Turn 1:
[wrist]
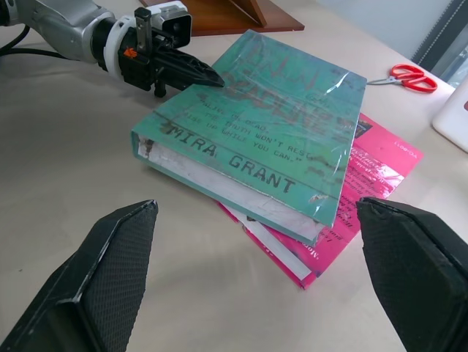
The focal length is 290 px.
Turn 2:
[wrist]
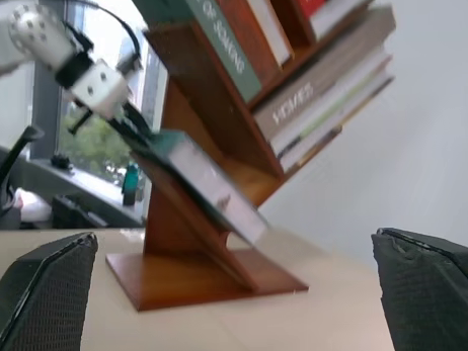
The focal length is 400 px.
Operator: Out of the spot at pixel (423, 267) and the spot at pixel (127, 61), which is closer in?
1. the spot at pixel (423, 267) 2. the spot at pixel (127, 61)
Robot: 1.
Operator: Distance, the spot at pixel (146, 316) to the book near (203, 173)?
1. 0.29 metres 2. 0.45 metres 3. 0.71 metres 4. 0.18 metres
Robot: 4.
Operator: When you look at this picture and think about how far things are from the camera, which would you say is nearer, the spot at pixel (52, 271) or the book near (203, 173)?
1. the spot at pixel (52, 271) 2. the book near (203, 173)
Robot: 1.
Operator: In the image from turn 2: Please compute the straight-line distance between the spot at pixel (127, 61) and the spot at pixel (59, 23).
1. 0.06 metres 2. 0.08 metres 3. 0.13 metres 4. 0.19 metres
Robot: 2.
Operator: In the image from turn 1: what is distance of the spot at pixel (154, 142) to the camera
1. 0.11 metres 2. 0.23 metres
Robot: 2.
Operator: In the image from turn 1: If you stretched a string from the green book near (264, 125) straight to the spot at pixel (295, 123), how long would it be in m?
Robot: 0.03 metres
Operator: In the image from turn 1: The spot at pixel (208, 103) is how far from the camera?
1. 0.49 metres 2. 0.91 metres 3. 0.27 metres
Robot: 3.
